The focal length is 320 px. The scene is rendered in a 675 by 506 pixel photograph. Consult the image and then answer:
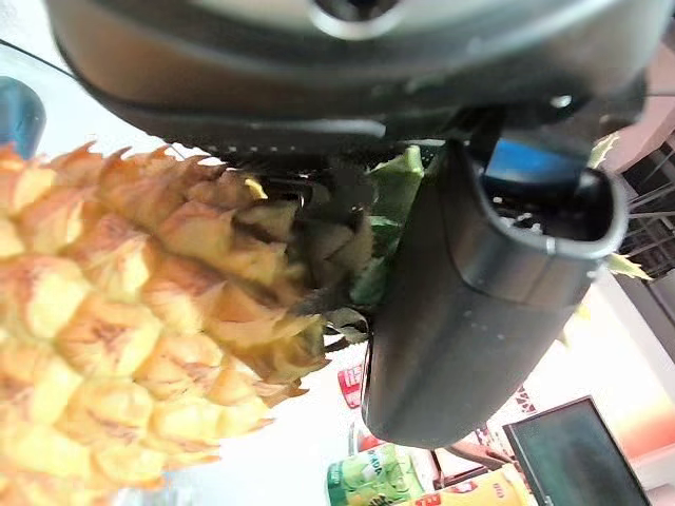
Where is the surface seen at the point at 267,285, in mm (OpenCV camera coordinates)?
(-21, 5, 82)

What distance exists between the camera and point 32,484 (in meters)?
0.071

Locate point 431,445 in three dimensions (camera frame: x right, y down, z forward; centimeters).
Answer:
(2.2, 4.8, 8.7)

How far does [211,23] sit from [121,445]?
0.091 meters

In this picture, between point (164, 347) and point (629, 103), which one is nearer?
point (629, 103)

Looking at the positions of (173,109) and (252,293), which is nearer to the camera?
(173,109)

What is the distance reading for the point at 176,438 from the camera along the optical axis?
0.268 ft

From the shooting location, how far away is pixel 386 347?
0.075 meters

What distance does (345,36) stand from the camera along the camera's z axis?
4.1 centimetres

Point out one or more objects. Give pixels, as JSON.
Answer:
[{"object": "pineapple", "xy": [127, 338]}]

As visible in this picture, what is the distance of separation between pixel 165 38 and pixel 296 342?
0.222ft

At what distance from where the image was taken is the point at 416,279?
65mm

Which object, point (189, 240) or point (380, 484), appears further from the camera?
point (380, 484)

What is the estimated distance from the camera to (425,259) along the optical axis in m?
0.062

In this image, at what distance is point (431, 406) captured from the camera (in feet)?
0.241

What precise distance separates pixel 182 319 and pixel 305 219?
0.128 feet

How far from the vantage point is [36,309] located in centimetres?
6.8
